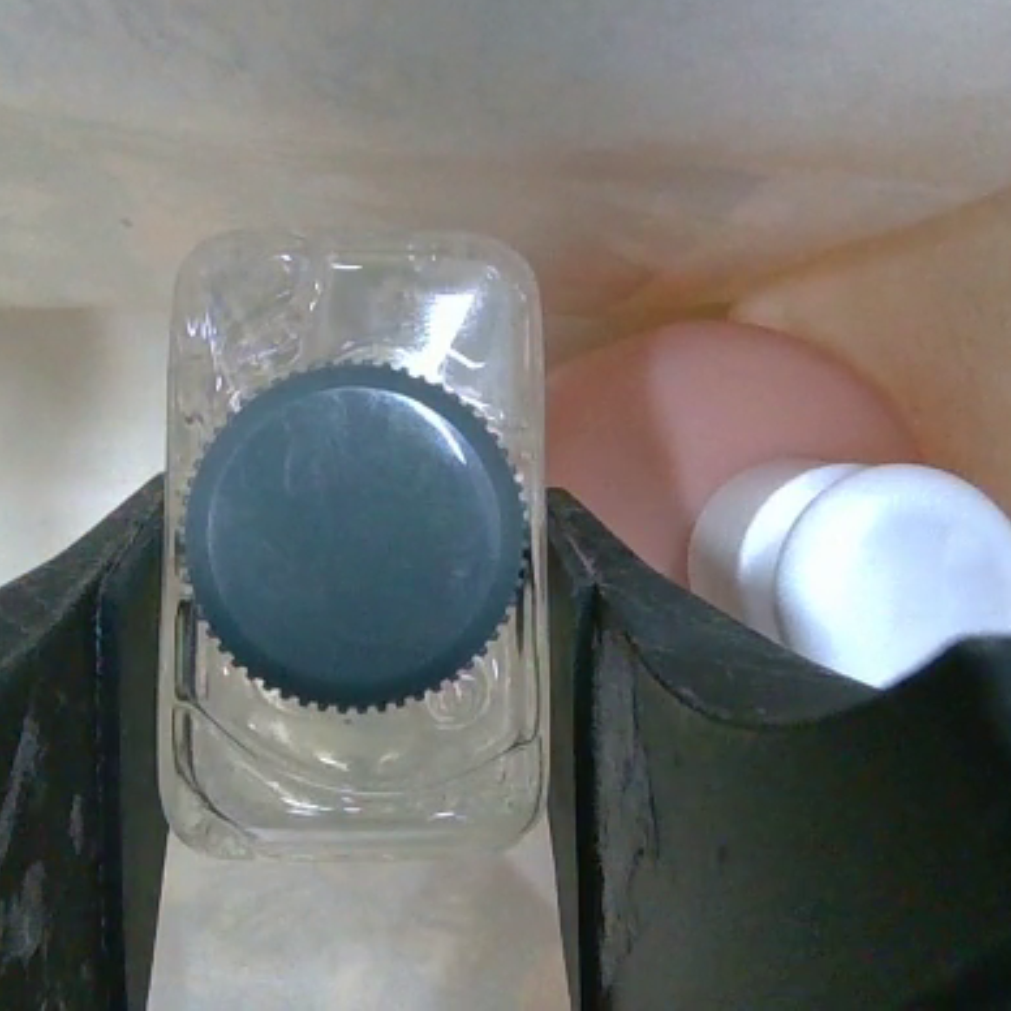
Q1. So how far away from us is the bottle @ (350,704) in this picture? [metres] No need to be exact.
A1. 0.10

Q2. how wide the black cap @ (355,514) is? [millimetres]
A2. 34

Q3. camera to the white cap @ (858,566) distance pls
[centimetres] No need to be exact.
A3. 12

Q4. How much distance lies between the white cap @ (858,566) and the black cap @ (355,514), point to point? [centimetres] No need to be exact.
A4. 6

